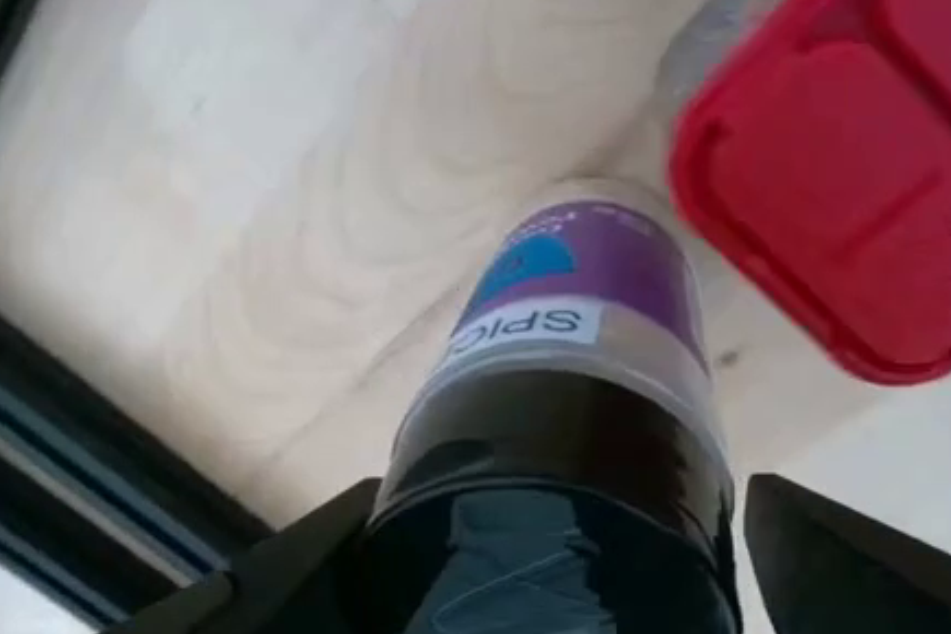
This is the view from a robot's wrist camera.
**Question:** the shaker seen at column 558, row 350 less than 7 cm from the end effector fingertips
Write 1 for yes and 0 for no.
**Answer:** 1

